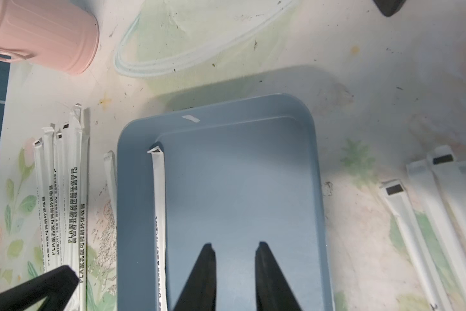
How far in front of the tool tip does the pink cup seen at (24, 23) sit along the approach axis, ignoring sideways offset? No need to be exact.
20 cm
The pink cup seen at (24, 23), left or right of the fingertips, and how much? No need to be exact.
23 cm left
